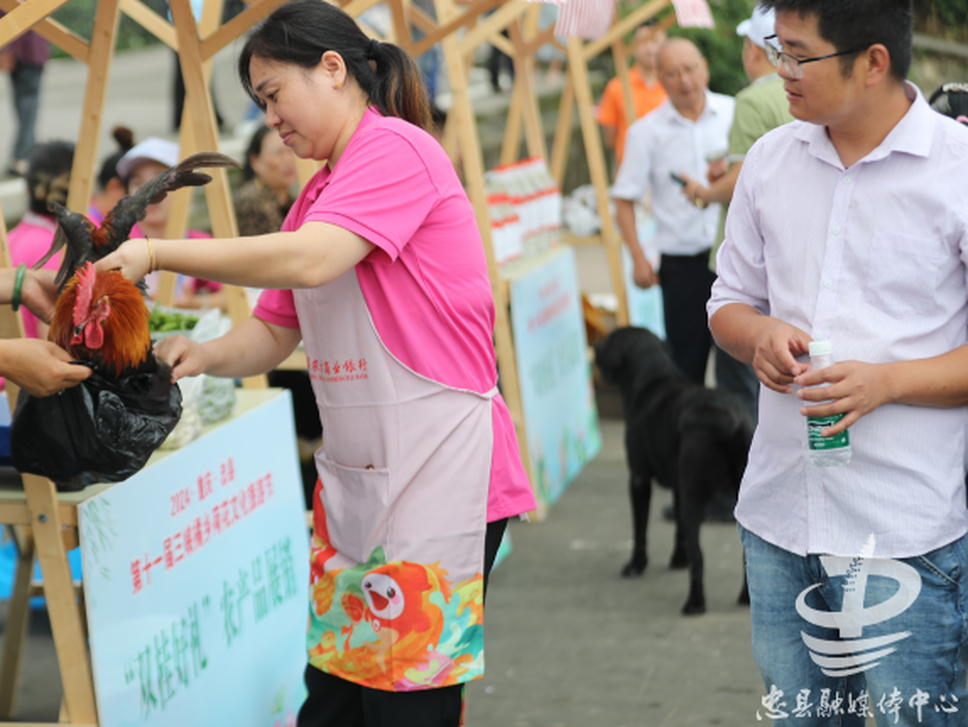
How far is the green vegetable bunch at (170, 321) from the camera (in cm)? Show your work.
Endpoints: (149, 321), (199, 317)
Actual size ≈ 14.2 cm
Size in the image = sqrt((199 - 149)^2 + (321 - 317)^2) = 50 px
Focal length ≈ 2480 px
Distance from the camera = focal length * actual size / size in the image = 2480 * 14.2 / 50 = 704.3 cm
